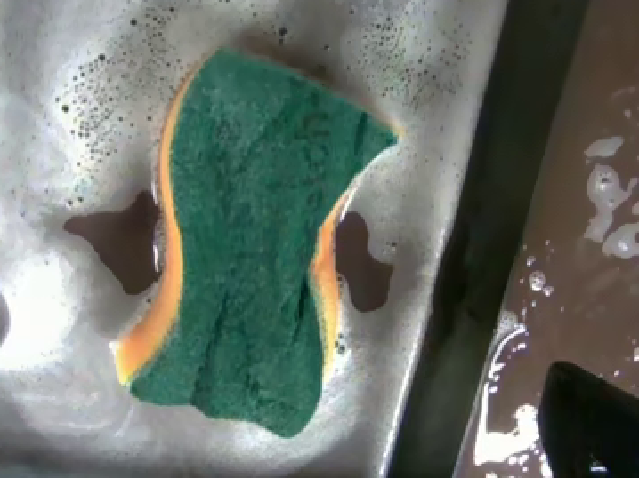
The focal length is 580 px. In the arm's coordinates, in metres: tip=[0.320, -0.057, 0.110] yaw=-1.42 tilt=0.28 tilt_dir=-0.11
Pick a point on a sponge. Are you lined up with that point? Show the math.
Sponge: at (250, 237)
Spot straight below the gripper: (236, 259)
Offset right in the image ≈ 0.004 m
Offset up in the image ≈ 0.006 m
Image right, in the arm's axes = (cos(yaw), sin(yaw)) = (cos(-1.42), sin(-1.42)) = (0.150, -0.989)
Image up, in the arm's axes = (-sin(yaw), cos(yaw)) = (0.989, 0.150)
Move = offset right * image right + offset up * image up = 0.004 * (0.150, -0.989) + 0.006 * (0.989, 0.150) = (0.007, -0.003) m
Target = tip + move = (0.320, -0.057) + (0.007, -0.003) = (0.327, -0.060) m
Length of the move = sqrt(0.007^2 + (-0.003)^2) = 0.008 m
Lined up (within 0.02 m)? 0.008 < 0.02, so yes
